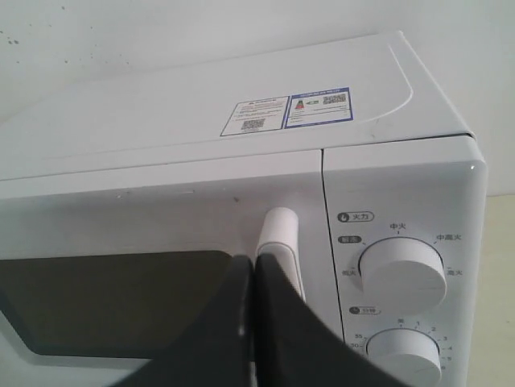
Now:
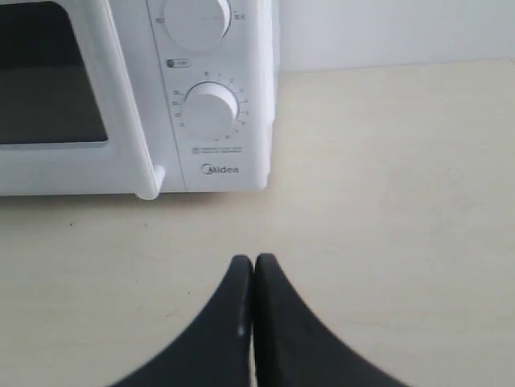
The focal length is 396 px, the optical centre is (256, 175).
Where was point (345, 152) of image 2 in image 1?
out of view
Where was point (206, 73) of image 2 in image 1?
[400, 321]
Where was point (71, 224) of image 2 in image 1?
out of view
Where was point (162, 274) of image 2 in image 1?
out of view
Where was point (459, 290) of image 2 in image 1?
out of view
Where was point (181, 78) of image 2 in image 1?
[366, 324]
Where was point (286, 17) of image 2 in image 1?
hidden
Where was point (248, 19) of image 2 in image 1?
[465, 274]
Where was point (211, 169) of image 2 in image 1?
out of view
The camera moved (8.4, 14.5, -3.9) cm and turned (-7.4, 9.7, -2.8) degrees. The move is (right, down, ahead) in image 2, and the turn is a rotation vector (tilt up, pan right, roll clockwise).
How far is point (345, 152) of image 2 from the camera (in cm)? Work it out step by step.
Match in image 1: out of view, so can't triangulate
Depth ≈ 47.3 cm
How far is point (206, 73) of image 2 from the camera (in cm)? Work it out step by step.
Match in image 1: (400, 321)
Lens distortion: small
Corrected for the turn = (400, 321) rotated by (7.4, -9.7, 2.8) degrees = (319, 265)
Disparity in y = 265 − 73 = 192 px
Pixels from centre = 265 − 175 = 90 px
Depth = (focal length × move down − pixels from centre × move ahead) ÷ disparity = (396 × 14.5 − 90 × (-3.9)) ÷ 192 = (5742 − (-351)) ÷ 192 = 6093 ÷ 192 = 31.7 cm
